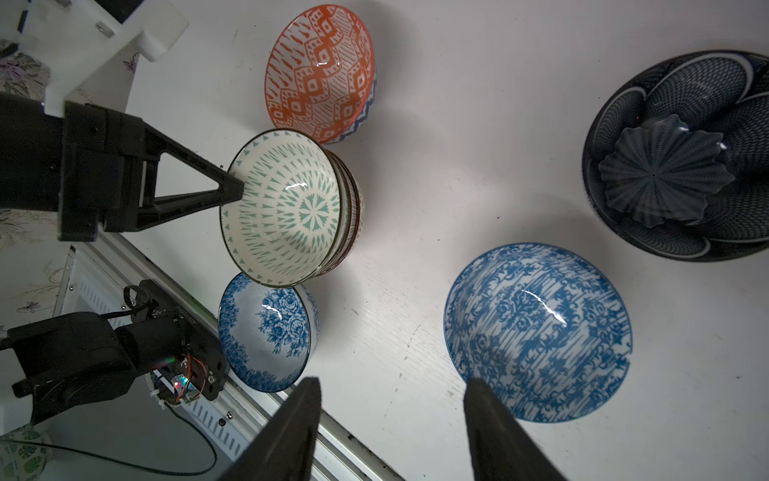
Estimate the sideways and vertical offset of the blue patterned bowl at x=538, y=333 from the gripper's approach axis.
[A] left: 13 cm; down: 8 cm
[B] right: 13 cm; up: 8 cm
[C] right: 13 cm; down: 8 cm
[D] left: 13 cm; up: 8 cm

C

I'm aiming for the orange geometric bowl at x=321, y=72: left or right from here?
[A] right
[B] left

B

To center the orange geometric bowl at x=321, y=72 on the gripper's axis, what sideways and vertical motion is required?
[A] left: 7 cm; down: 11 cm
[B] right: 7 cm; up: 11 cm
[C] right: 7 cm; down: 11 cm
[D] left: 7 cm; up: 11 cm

D

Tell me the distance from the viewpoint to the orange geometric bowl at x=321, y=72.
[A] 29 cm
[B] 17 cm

A

